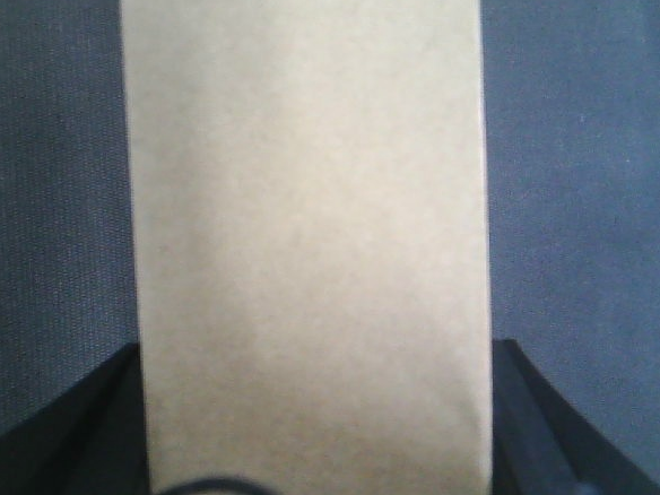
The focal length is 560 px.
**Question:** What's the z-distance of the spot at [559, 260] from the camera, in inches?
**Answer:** Estimated at 12.6 inches.

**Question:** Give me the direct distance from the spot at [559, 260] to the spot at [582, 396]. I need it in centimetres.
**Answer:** approx 9.7 centimetres

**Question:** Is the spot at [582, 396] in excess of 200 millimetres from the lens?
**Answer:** Yes.

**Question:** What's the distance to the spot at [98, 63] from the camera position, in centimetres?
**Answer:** The spot at [98, 63] sits about 23.8 centimetres away.

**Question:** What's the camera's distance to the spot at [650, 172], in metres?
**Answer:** It's about 0.321 metres away.

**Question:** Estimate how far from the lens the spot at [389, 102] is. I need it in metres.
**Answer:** Somewhere near 0.081 metres.

